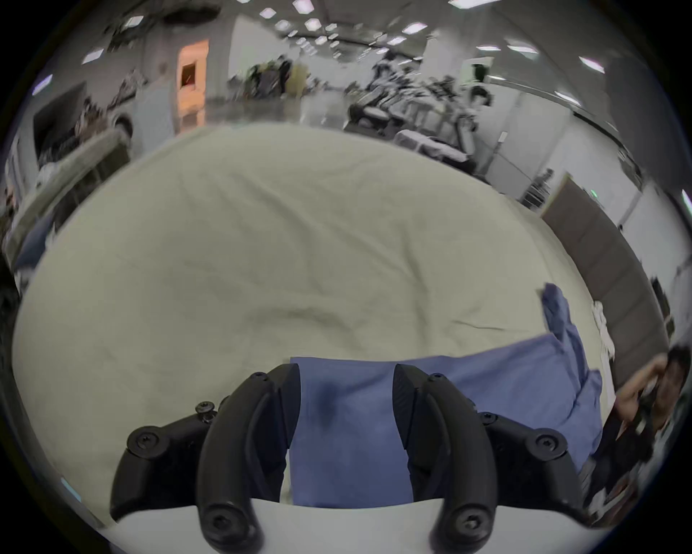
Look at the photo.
estimated depth of the blue shirt at (344, 431)	13.6 centimetres.
depth reading for the spot at (237, 111)	295.1 centimetres.
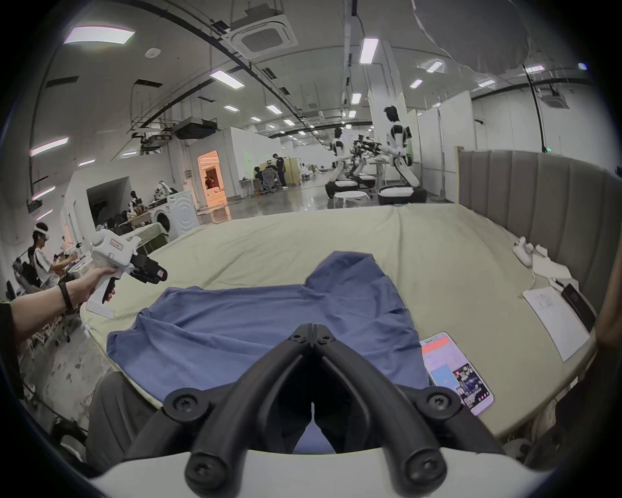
estimated depth of the spot at (290, 323)	31.6 centimetres.
depth reading for the shirt at (252, 321)	33.0 centimetres.
